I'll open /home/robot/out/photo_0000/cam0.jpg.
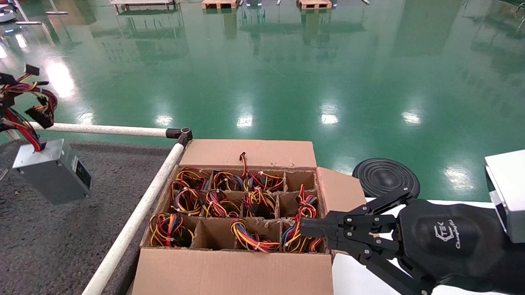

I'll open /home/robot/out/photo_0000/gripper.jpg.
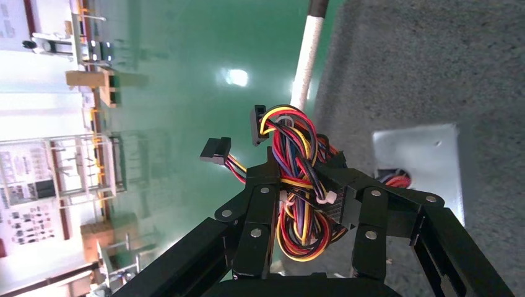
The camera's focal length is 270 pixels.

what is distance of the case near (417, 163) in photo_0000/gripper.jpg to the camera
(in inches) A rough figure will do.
16
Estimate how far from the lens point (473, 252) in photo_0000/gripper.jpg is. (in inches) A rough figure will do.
3
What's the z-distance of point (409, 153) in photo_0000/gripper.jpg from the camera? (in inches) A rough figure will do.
17
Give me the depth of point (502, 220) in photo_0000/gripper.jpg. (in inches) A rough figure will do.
14
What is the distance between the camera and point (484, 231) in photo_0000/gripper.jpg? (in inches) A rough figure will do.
14
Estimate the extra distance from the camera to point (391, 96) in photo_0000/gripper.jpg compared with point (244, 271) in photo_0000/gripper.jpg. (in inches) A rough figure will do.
14
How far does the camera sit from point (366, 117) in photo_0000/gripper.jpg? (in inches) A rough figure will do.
19
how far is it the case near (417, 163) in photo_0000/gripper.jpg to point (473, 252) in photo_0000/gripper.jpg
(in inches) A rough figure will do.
14
